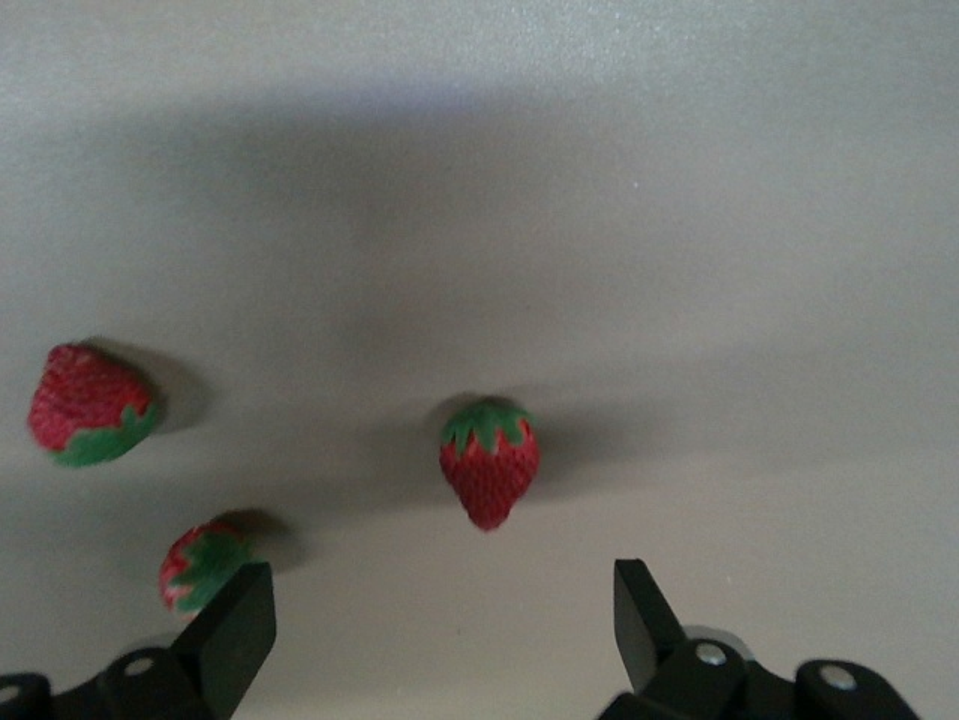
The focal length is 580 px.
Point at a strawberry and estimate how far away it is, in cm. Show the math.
Location: (490, 450)
Edges: (464, 408), (518, 498)
Apparent size = sqrt((518 - 464)**2 + (498 - 408)**2) = 105 px
Actual size ~ 3.3 cm
Distance from the camera = focal length * actual size / apparent size = 580 * 3.3 / 105 = 18.2 cm
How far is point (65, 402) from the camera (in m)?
0.168
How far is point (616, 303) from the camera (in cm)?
17.8
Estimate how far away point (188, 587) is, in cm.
19.1
